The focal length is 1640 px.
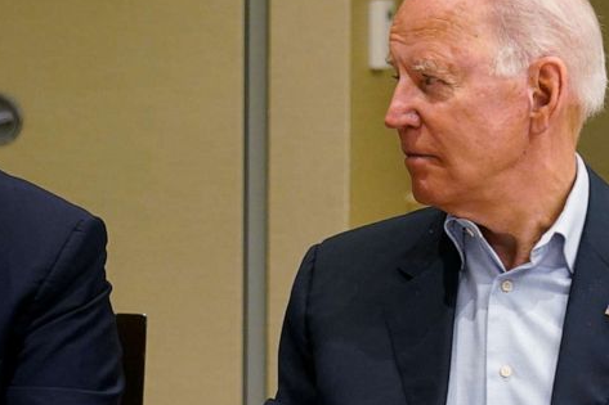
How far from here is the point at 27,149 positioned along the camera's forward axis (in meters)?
3.23

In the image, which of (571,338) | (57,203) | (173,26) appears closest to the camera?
(571,338)

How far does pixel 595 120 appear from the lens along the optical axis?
3.93 m

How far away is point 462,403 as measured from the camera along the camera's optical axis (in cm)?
195

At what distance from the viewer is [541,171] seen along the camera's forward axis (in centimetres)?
201

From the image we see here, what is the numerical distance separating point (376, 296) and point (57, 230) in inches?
17.8

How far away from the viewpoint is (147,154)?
3.20 metres

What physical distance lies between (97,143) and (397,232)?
3.97 feet

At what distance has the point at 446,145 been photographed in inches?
78.9

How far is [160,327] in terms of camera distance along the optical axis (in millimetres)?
3220

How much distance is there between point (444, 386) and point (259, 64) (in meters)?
1.32

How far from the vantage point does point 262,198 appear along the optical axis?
10.4ft

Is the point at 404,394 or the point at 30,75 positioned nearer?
the point at 404,394

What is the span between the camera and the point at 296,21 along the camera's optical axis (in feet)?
10.2

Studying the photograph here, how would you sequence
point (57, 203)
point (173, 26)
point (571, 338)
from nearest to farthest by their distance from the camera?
point (571, 338), point (57, 203), point (173, 26)

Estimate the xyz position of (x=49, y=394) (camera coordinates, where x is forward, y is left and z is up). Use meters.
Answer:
(2.08, 0.32, -0.24)

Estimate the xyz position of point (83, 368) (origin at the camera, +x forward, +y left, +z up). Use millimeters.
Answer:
(2118, 287, -216)

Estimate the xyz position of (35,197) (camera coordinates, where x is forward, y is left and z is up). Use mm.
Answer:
(2248, 370, 7)

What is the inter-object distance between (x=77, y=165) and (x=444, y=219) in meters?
1.30

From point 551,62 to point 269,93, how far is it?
1.16 m

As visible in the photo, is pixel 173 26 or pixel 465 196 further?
pixel 173 26

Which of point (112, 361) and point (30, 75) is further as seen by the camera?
point (30, 75)

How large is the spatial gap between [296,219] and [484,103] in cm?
113
